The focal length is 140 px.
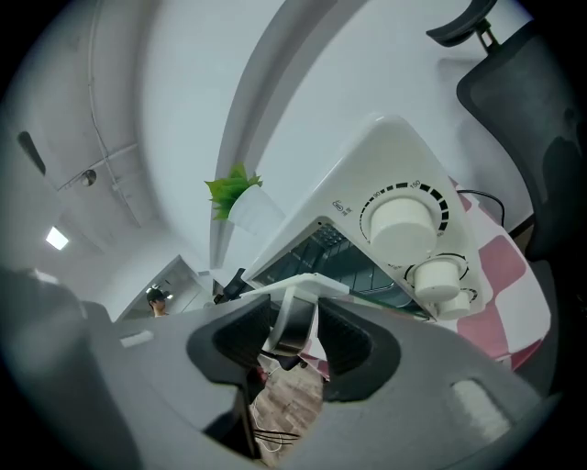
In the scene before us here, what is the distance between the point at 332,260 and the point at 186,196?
4.289ft

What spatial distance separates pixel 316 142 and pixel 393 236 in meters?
0.611

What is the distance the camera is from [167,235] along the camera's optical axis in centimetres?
213.8

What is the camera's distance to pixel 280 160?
657 millimetres

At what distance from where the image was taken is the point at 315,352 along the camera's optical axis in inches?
11.84

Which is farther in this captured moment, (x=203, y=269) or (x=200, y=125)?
(x=203, y=269)

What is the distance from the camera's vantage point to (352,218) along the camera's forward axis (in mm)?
85

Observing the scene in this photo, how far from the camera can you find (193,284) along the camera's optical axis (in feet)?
15.690

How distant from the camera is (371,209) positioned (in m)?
0.074

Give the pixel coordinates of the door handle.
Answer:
(293, 287)

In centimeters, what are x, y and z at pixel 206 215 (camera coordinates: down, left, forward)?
(-14.1, 72.3, 104.5)

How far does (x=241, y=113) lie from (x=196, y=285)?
6.330m

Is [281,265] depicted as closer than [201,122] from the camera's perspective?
Yes

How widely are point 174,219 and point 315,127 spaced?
6.973ft

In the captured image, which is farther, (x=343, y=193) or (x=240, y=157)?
(x=240, y=157)

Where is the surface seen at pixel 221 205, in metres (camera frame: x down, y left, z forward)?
(-0.059, 0.158, 0.281)

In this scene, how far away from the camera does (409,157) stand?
4.8cm

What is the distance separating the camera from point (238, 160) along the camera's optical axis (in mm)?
757
